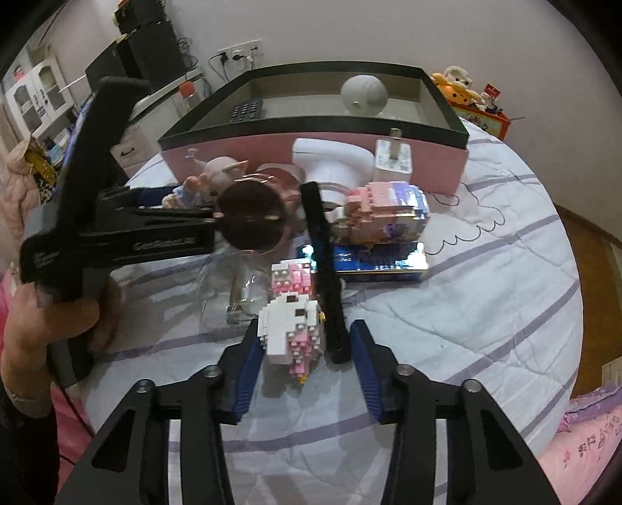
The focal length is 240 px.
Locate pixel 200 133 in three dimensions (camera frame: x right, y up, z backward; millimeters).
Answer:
(-94, 119, -175)

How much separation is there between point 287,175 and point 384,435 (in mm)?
168

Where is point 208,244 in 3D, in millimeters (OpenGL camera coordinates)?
(-57, 13, -132)

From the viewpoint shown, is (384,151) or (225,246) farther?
(225,246)

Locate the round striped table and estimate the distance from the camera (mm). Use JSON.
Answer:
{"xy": [485, 311], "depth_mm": 117}

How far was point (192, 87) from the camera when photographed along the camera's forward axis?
756 millimetres

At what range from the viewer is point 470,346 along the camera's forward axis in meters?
0.109

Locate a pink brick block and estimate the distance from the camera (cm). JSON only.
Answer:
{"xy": [385, 209], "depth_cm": 11.6}

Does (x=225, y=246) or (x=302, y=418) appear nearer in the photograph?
(x=302, y=418)

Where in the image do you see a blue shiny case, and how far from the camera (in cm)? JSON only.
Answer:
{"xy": [380, 262], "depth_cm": 13.5}

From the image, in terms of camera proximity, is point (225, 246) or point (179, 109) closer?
point (225, 246)

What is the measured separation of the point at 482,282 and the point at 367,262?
82 mm

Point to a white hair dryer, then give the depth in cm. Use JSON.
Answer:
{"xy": [331, 159], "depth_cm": 14.4}

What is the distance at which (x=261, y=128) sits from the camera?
0.164m

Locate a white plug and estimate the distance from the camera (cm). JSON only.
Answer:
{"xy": [392, 159], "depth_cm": 13.2}

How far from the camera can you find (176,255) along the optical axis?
12.2cm

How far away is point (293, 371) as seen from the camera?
0.339ft

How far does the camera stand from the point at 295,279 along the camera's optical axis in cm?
11.6

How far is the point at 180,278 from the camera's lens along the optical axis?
6.37 inches

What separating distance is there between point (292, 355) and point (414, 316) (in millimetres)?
73

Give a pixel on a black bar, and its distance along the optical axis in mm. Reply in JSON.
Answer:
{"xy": [326, 272], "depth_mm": 117}

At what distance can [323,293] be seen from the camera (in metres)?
0.117

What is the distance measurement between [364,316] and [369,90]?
0.185 metres
